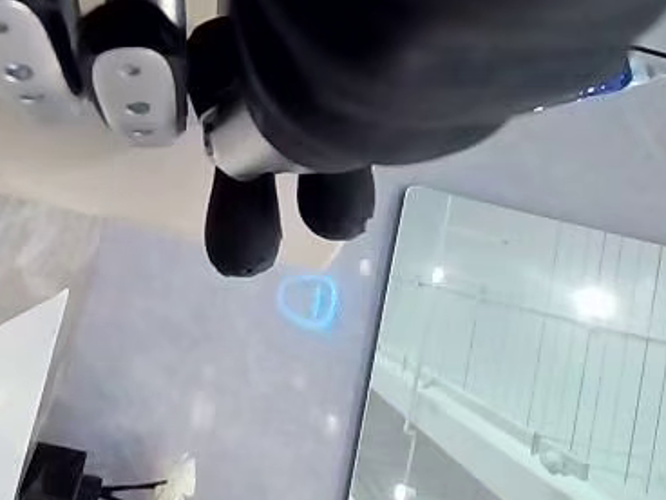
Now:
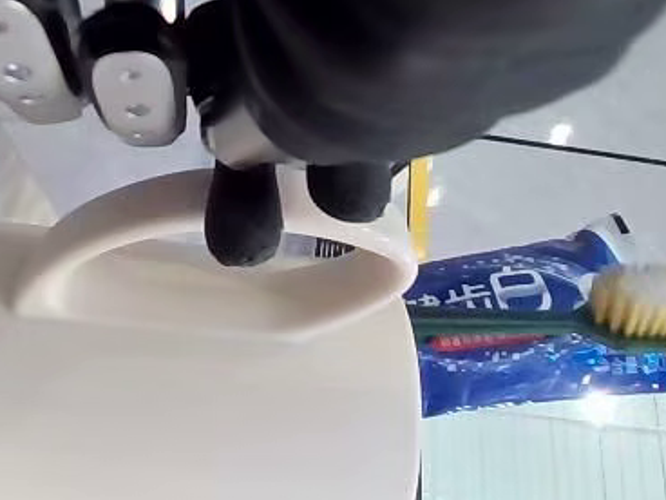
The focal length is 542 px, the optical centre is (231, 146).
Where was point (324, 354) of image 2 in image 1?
hidden
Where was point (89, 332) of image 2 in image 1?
hidden
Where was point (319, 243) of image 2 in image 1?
hidden
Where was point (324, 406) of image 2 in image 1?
hidden
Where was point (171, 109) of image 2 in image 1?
on the gripper
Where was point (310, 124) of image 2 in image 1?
on the gripper
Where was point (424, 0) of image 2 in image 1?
on the gripper
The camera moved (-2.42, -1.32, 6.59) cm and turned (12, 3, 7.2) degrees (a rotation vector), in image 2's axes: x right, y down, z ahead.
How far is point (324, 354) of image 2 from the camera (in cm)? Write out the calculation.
Same point in image 1: hidden, so can't triangulate
Estimated depth: about 17.2 cm
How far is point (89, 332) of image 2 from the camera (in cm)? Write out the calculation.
Same point in image 1: hidden, so can't triangulate
Estimated depth: about 17.1 cm
